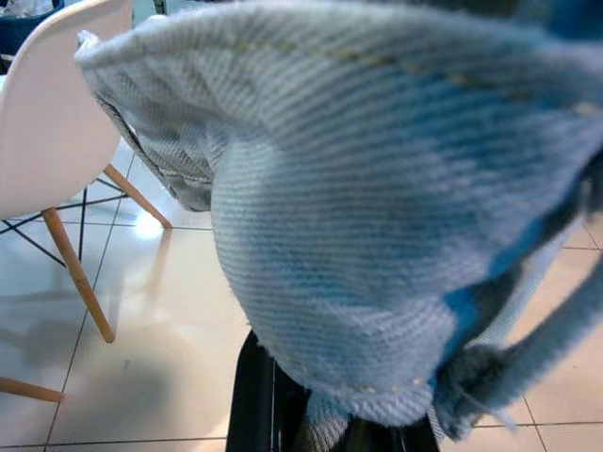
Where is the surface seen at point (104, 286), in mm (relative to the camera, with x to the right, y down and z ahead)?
(-490, 149, 927)

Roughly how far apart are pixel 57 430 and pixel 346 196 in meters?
0.94

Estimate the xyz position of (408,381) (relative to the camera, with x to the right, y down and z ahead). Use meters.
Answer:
(0.016, 0.025, 0.059)

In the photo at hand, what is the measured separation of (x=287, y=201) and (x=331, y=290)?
0.59 inches

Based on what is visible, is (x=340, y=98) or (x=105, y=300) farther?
(x=105, y=300)

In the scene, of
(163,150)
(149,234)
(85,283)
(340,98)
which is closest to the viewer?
(340,98)

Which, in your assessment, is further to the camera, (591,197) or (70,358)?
(70,358)

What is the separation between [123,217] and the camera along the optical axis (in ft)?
3.49

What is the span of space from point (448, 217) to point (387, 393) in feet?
0.10

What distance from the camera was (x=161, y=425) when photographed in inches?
30.50

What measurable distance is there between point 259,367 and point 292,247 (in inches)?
0.97

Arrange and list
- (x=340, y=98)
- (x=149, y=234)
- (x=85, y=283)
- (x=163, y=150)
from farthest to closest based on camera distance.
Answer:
(x=149, y=234), (x=85, y=283), (x=163, y=150), (x=340, y=98)

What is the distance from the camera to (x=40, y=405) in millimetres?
765

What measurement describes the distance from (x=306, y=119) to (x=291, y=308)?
0.03 meters

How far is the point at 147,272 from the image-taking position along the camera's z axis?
973 mm

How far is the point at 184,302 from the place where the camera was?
0.94m

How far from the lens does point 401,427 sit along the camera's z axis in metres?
0.06

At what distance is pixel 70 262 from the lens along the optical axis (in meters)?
0.72

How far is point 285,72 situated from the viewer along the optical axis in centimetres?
4.9

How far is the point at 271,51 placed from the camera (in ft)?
0.16

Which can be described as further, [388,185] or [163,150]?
[163,150]

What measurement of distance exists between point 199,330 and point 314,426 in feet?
2.97

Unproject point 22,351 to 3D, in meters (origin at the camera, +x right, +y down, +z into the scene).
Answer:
(-0.605, 0.270, 0.808)
